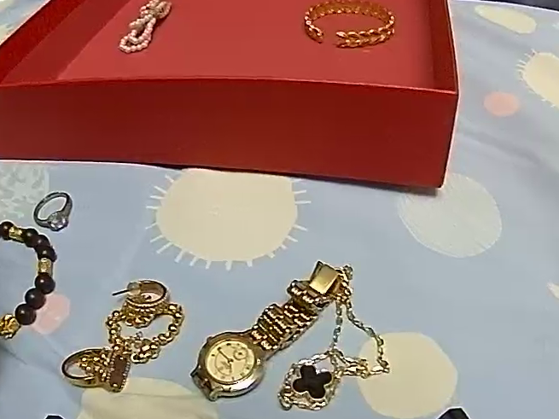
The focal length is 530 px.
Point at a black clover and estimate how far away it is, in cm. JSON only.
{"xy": [309, 382], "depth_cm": 17.0}
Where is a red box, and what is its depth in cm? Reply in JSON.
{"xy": [233, 86], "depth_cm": 19.7}
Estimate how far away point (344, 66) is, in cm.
28.0
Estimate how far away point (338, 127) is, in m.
0.200
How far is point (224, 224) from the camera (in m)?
0.217
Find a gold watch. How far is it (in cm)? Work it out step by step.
Location: (233, 359)
Opposite edges: (198, 385), (334, 292)
Size in the image = sqrt((334 - 198)^2 + (385 - 292)^2) = 165 px
Real size ≈ 5.9 cm
Depth = focal length * real size / size in the image = 530 * 5.9 / 165 = 19.0 cm
